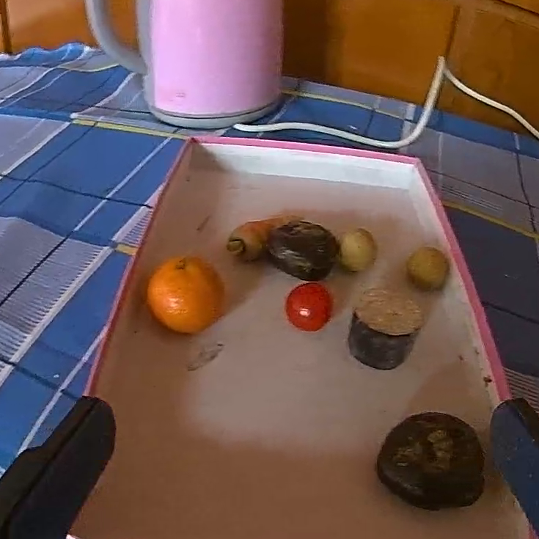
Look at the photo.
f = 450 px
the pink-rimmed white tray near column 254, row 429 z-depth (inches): 7.5
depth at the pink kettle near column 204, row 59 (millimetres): 363
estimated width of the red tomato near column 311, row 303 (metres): 0.024
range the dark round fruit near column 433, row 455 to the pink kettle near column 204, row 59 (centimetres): 35.5
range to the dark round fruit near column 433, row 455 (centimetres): 16.1
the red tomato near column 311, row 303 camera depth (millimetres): 225
